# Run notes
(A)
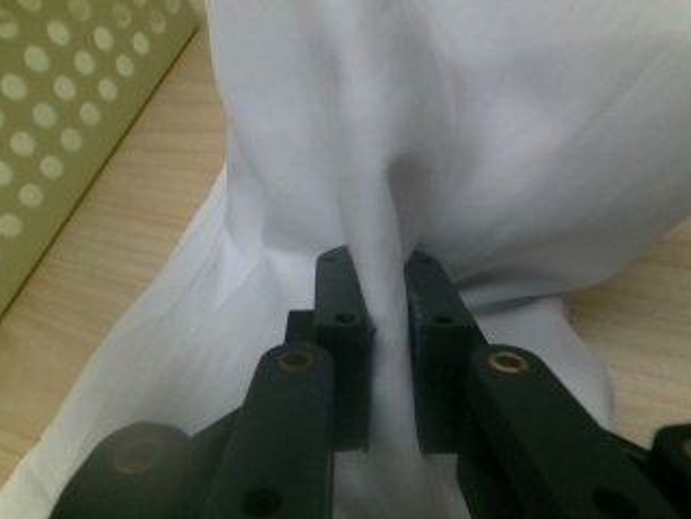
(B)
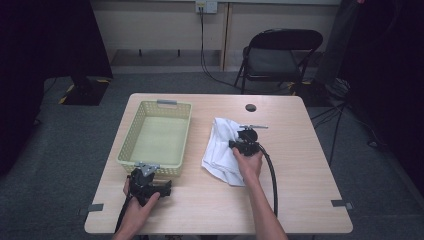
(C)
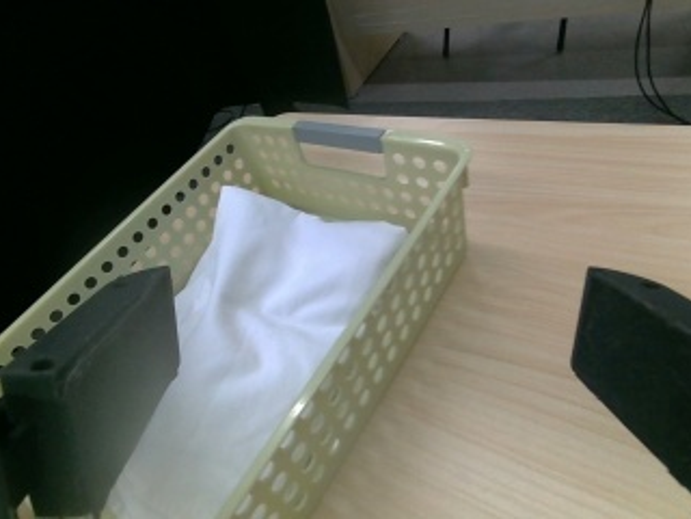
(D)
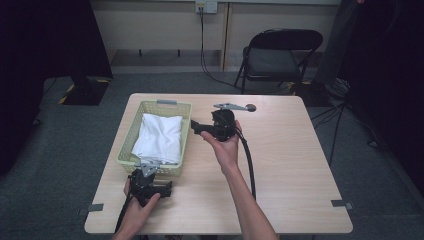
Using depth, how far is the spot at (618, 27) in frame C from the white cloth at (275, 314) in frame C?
approx. 185.5 centimetres
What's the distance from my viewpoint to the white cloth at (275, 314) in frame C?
approx. 29.8 centimetres
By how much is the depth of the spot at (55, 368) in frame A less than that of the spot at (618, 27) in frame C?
145.3 centimetres
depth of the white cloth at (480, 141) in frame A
approx. 9.2 centimetres
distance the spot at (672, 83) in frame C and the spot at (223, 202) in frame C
approx. 149.9 centimetres
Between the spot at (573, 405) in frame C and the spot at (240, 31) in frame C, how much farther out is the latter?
approx. 118.1 centimetres
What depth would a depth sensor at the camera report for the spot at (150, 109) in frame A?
approx. 23.5 centimetres
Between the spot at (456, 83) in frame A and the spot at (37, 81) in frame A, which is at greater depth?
the spot at (37, 81) in frame A
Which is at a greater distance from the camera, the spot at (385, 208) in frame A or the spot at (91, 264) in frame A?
the spot at (91, 264) in frame A
